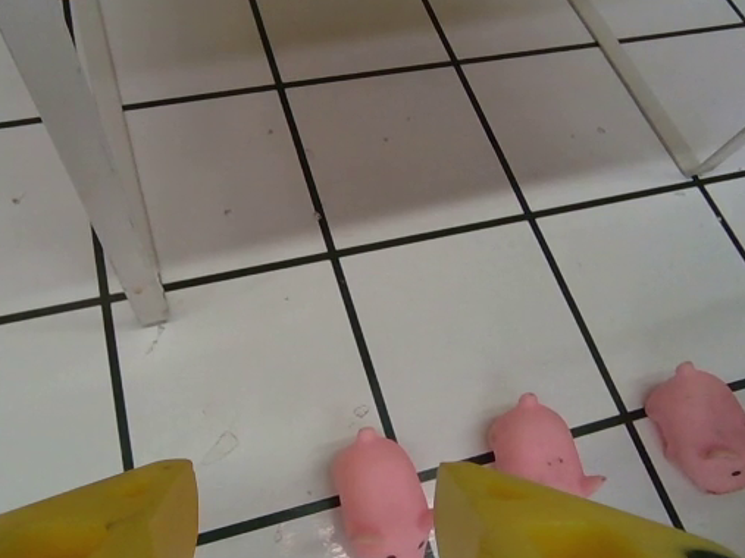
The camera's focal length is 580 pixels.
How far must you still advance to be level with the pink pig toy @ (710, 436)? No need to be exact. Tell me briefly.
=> 10 centimetres from the fingertips.
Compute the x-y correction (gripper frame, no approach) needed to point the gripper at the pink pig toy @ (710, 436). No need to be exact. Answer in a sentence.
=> Go 15 centimetres right and 8 centimetres down.
